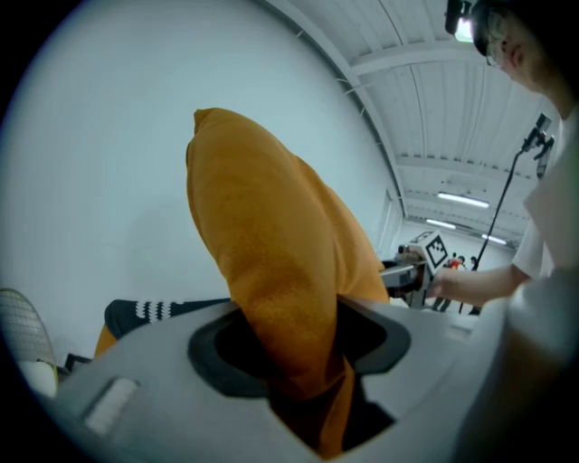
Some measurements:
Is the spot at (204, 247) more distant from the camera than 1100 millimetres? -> no
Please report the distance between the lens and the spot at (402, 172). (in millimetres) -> 2624 millimetres
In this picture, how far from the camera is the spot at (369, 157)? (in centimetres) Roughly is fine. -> 182 centimetres
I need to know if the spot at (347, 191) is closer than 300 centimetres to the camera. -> yes
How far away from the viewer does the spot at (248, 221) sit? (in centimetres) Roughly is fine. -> 8 centimetres
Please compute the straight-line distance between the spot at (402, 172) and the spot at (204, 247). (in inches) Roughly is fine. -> 155 inches
